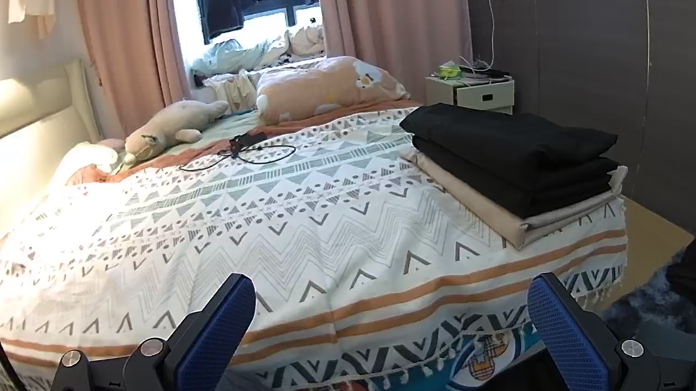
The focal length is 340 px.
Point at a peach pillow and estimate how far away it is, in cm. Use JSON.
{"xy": [341, 82], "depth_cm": 135.7}
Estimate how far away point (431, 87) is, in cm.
192.4
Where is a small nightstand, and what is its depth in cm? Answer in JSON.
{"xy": [482, 96], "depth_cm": 174.0}
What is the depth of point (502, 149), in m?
0.459
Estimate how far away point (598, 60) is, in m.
1.216
